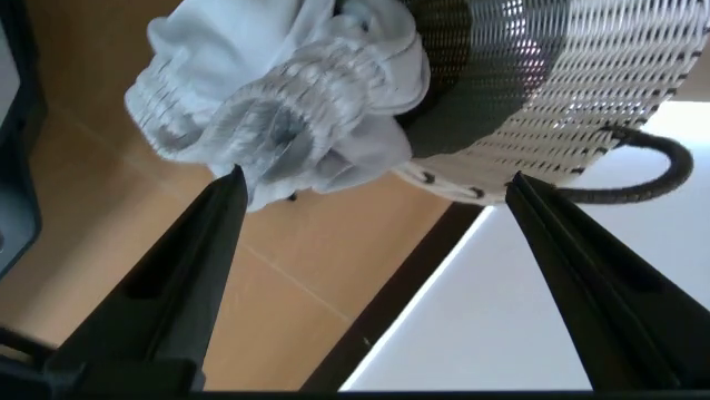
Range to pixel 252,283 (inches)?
approx. 27 inches
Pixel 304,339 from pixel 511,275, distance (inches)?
approx. 18 inches
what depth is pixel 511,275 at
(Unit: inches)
approx. 29 inches
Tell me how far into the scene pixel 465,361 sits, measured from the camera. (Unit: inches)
approx. 27 inches
